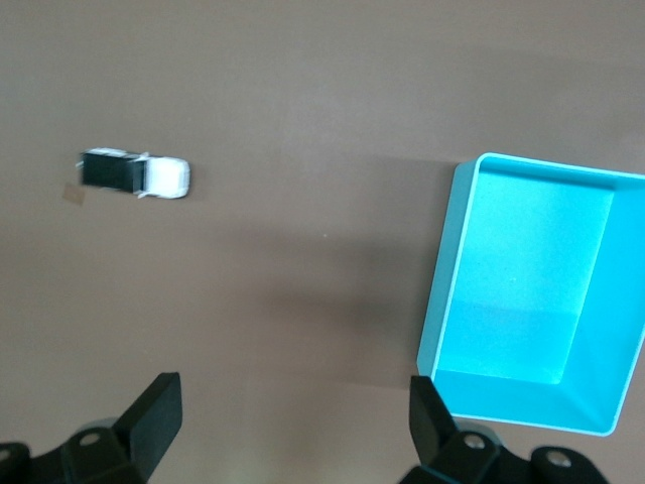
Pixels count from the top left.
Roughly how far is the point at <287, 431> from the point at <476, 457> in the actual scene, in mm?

563 mm

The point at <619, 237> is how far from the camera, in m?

0.504 m

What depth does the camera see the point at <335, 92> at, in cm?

50.5 cm

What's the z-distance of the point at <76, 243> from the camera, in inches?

21.6 in

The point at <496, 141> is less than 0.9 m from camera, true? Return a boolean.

True

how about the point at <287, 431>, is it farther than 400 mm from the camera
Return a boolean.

True

